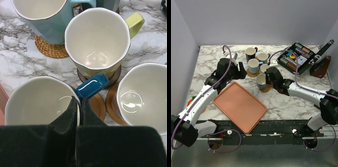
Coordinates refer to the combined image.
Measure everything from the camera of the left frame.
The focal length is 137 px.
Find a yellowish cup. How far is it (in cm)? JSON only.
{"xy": [96, 38], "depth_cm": 20.3}
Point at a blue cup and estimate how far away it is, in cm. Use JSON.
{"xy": [35, 101], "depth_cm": 16.5}
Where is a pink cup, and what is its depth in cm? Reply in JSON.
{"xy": [153, 97], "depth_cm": 21.2}
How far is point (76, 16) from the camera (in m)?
0.176
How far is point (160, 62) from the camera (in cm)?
27.7
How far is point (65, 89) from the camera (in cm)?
15.3
